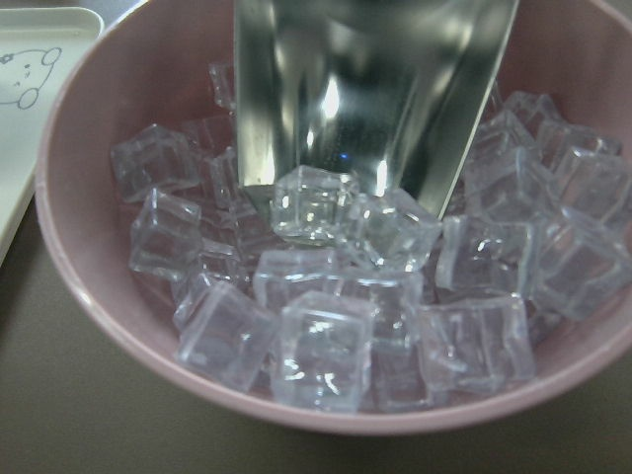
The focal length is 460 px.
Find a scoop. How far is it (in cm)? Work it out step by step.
Position in the image: (371, 89)
Edges: (236, 108), (483, 108)
Size in the image = 483 - 236 = 247 px
Real size ~ 9.5 cm
Depth = focal length * real size / size in the image = 460 * 9.5 / 247 = 17.7 cm
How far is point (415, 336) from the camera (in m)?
0.121
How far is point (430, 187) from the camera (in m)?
0.172
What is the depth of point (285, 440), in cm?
18.0
